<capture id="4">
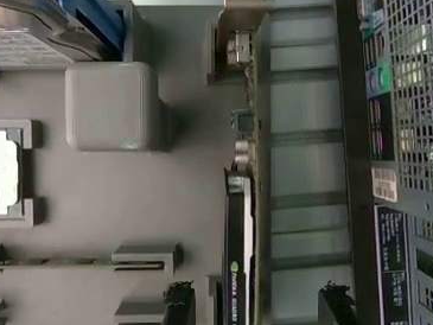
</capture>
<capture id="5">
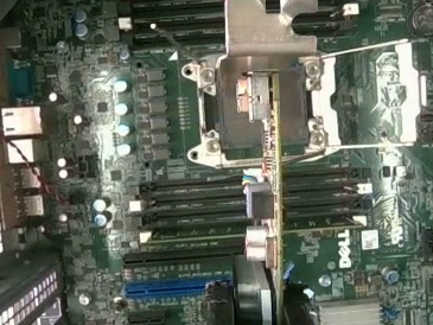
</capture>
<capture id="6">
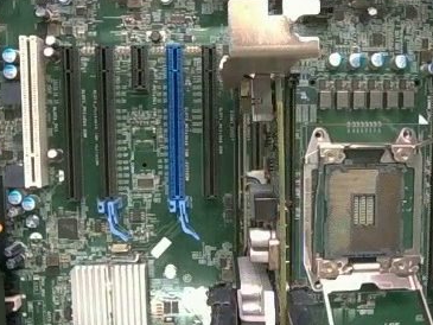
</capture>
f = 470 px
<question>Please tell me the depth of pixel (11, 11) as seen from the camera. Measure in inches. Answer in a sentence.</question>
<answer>I'd say 10.8 inches.</answer>
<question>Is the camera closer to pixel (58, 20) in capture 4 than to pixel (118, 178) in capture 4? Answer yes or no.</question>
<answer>yes</answer>
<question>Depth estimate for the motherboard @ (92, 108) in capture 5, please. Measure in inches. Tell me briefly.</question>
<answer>Maybe 12.3 inches.</answer>
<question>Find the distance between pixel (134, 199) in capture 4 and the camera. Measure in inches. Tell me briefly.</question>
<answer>Roughly 11.6 inches.</answer>
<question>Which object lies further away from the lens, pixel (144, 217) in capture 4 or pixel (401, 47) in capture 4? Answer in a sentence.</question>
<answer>Pixel (144, 217) in capture 4 is the farther one.</answer>
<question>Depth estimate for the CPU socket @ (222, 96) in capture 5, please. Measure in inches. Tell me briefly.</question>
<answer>12.2 inches from the camera.</answer>
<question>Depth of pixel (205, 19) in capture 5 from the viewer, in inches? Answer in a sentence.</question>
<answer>The camera is 12.1 inches from pixel (205, 19) in capture 5.</answer>
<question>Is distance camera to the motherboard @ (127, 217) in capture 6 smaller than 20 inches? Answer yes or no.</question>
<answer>yes</answer>
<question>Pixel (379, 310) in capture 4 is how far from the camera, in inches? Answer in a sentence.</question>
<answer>Its depth is about 11.1 inches.</answer>
